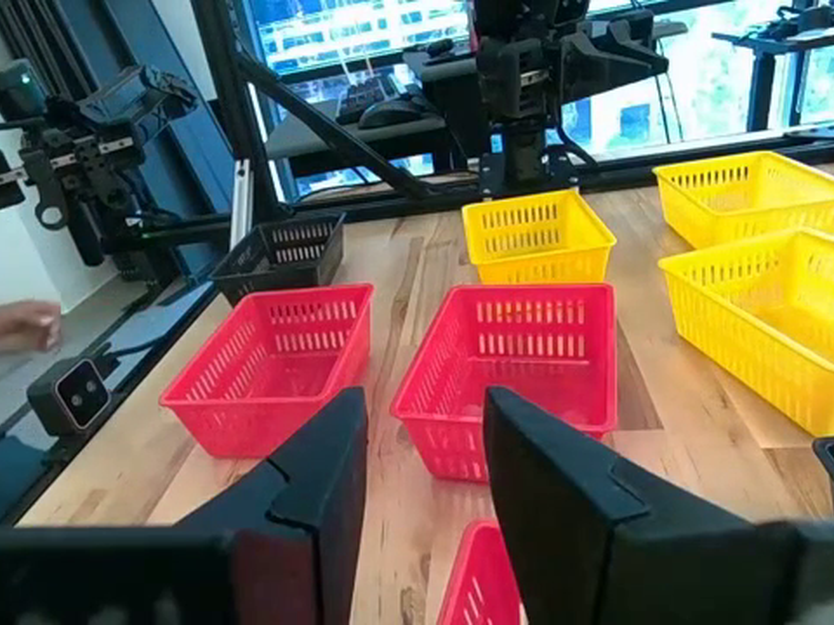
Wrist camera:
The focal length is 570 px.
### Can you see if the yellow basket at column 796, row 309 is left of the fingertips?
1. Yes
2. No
2

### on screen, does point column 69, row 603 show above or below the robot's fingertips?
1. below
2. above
1

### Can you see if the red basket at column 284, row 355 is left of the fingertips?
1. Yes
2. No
1

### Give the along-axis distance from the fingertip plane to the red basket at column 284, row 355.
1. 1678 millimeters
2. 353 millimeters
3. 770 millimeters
2

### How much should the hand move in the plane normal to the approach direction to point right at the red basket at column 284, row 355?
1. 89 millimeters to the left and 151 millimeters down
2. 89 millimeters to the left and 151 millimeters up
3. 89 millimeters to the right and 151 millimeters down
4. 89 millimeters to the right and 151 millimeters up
1

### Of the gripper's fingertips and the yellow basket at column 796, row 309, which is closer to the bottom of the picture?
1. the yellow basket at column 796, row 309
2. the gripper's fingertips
2

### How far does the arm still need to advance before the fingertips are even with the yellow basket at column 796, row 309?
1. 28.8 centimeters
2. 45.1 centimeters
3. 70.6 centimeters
1

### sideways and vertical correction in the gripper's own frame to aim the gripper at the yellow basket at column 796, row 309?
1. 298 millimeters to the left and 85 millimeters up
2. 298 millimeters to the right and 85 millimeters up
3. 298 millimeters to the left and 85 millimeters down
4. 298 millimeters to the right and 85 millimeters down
4

